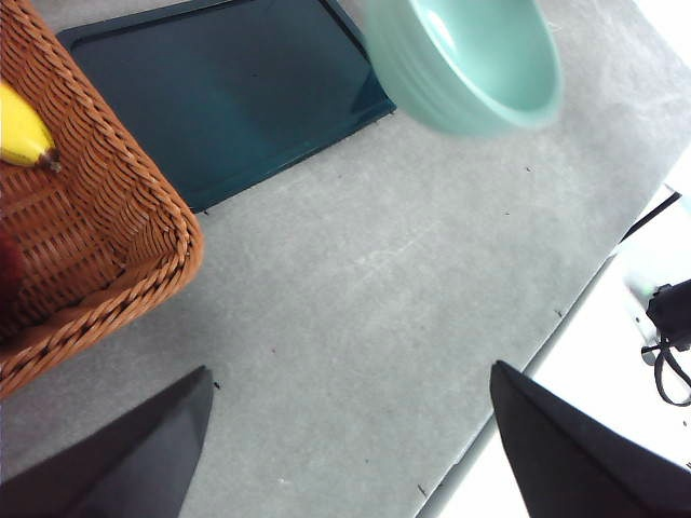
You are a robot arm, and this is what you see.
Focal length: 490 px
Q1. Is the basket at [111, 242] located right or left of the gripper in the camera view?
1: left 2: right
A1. 1

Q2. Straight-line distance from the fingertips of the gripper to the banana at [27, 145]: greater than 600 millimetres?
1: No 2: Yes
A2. 1

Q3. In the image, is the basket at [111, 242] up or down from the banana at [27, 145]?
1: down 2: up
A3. 1

